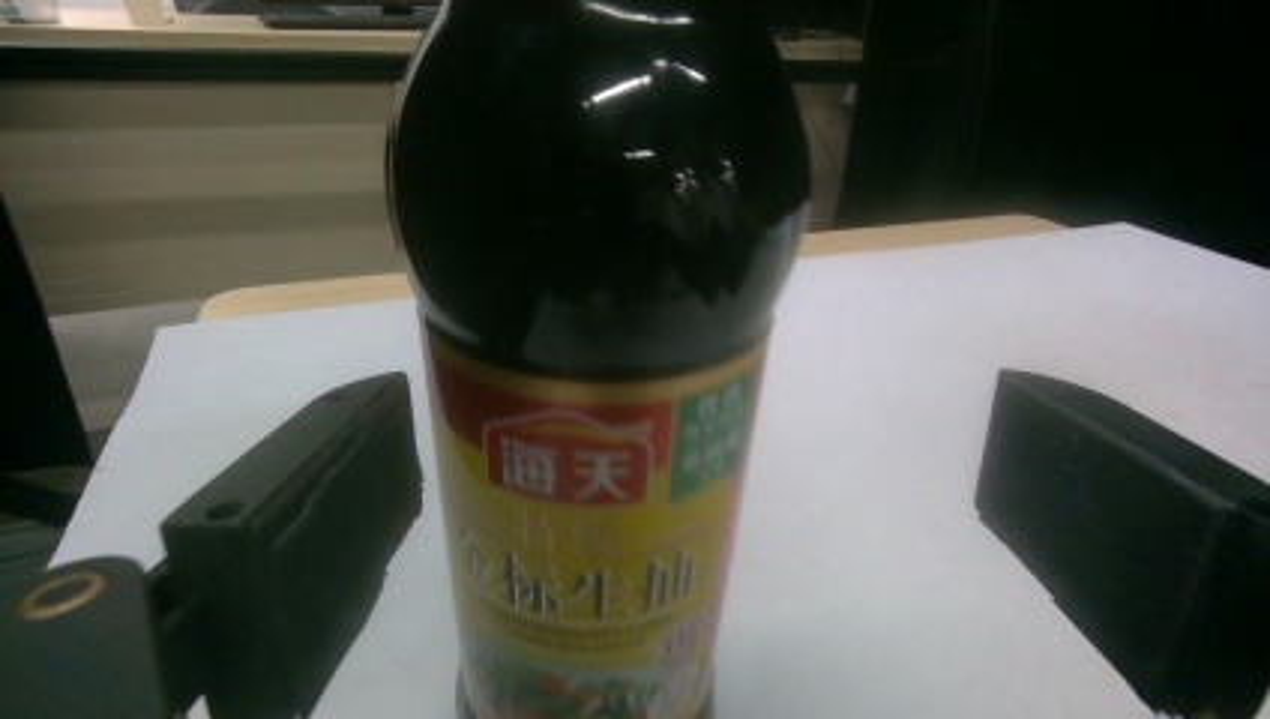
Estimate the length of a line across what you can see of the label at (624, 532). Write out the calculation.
Real size ~ 5.1 cm
Opposite edges: (446, 526), (728, 537)
Apparent size = sqrt((728 - 446)**2 + (537 - 526)**2) = 282 px
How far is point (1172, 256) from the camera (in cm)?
55.3
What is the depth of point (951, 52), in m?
1.35
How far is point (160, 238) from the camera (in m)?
1.23
